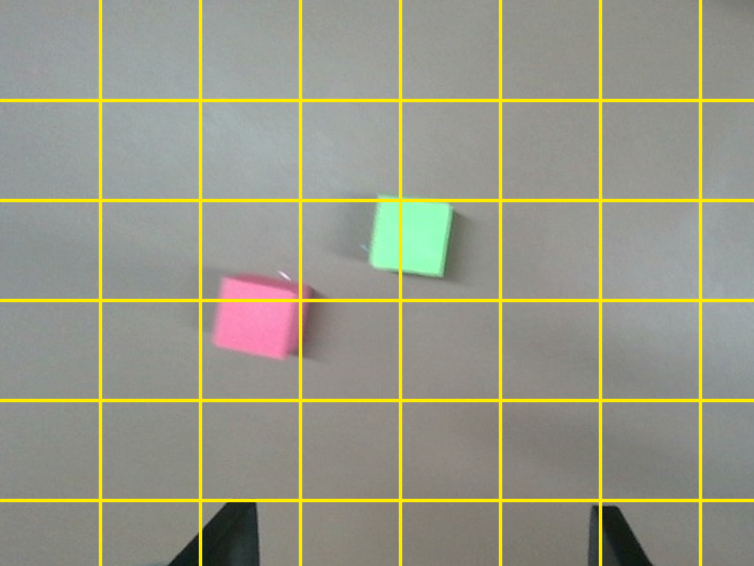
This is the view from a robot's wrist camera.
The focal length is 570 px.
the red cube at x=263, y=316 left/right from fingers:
Left 157 millimetres
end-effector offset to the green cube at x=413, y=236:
Left 29 millimetres, up 105 millimetres, forward 318 millimetres
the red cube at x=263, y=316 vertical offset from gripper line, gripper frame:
Up 38 millimetres
